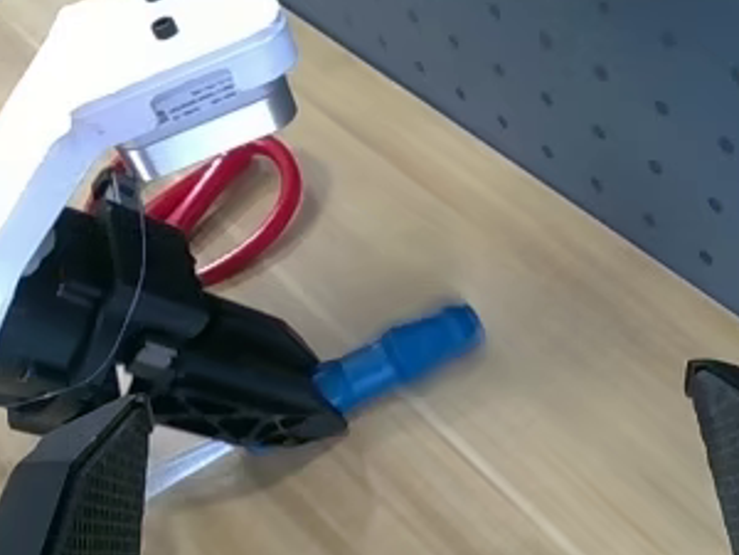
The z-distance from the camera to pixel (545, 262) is 35.2 centimetres.
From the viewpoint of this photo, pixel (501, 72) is 35.4 centimetres away.
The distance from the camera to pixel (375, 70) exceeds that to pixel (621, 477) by 13.3 centimetres.
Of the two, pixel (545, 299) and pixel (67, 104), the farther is pixel (545, 299).
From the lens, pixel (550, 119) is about 34.6 centimetres away.
